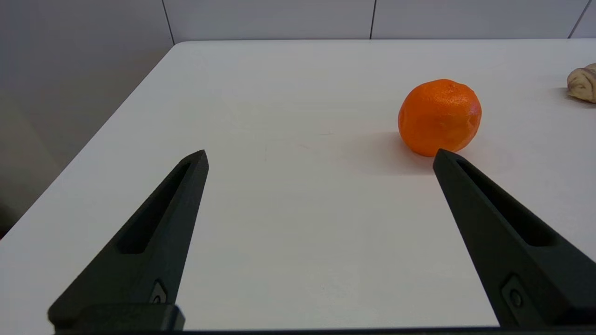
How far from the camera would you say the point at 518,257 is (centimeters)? about 7.4 cm
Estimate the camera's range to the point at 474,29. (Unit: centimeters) about 59.6 cm
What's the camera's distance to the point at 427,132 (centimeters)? about 28.4 cm
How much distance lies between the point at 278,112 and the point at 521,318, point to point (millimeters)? about 349 mm
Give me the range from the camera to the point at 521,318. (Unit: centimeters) about 7.3 cm
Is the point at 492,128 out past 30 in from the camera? no
